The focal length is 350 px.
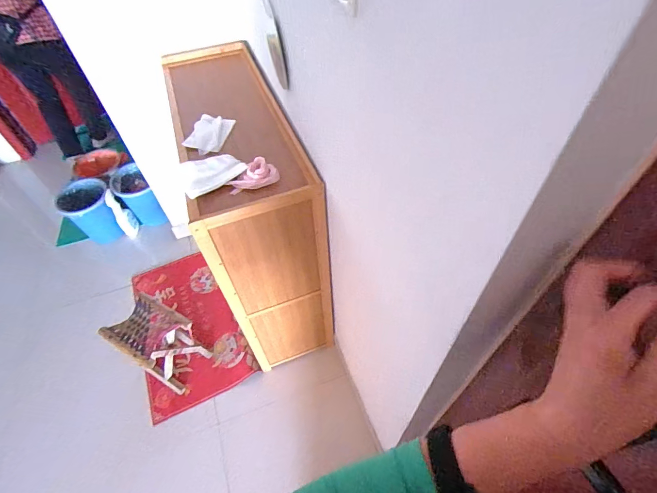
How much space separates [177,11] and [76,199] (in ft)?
3.180

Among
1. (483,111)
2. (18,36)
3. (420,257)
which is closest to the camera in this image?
(483,111)

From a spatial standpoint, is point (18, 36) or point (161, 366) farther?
point (18, 36)

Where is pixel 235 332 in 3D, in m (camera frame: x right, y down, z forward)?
(-0.411, 0.379, 1.568)

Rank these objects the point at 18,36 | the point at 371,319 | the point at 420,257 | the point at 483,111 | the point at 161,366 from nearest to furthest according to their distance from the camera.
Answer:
the point at 483,111, the point at 420,257, the point at 371,319, the point at 161,366, the point at 18,36

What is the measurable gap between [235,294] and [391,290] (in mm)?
512

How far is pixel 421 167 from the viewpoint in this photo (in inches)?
40.88

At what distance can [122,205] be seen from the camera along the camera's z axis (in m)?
1.867

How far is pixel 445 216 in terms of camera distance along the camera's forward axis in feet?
3.554

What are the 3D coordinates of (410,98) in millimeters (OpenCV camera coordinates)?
(221, -399, 958)

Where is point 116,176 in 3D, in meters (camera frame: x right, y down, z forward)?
(-1.095, -0.362, 1.833)

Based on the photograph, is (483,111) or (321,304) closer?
(483,111)

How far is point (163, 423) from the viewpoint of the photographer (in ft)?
4.472

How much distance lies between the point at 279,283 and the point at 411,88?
656 mm

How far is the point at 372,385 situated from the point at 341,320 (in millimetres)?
257

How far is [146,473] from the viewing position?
125.6 centimetres

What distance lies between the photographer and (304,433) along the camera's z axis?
4.509 ft

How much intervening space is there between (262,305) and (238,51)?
980mm

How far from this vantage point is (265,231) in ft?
2.882

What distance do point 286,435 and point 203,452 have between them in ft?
1.015

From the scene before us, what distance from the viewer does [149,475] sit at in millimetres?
1250

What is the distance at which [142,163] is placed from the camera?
154.9cm
